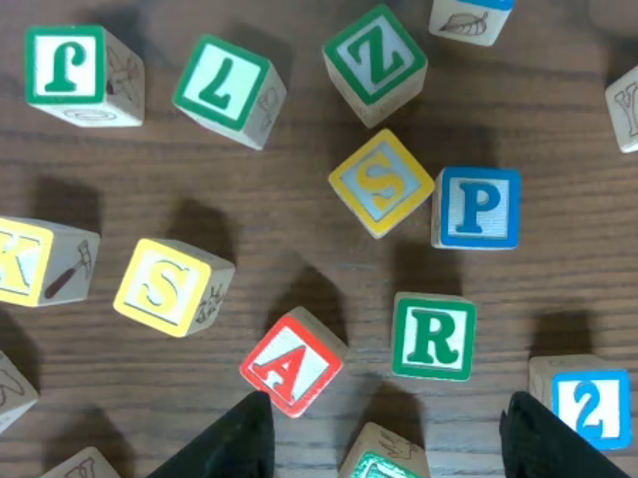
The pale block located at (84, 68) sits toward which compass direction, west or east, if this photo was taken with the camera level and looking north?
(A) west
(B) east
(A) west
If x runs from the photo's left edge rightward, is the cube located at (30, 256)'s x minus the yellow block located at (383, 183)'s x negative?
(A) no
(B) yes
(B) yes
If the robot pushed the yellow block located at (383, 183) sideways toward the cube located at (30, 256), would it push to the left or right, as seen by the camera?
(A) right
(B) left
(B) left
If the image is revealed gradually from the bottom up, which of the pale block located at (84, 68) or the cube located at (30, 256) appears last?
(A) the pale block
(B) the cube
(A) the pale block
